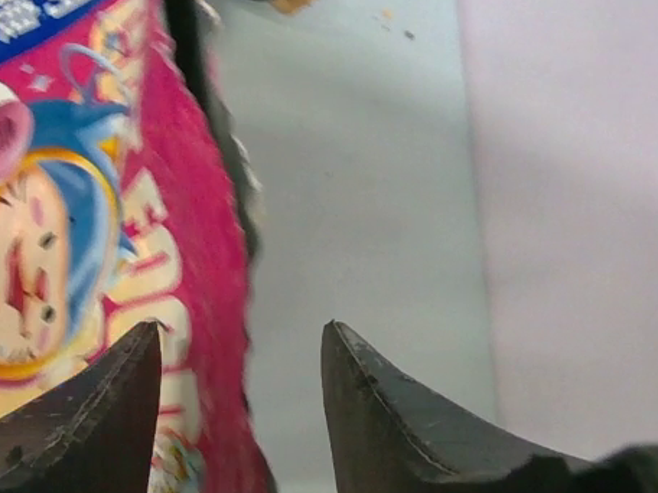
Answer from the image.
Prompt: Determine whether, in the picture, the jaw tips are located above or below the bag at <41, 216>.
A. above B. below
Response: B

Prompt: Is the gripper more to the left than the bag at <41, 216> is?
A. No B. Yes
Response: A

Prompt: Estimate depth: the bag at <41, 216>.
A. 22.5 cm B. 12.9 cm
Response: A

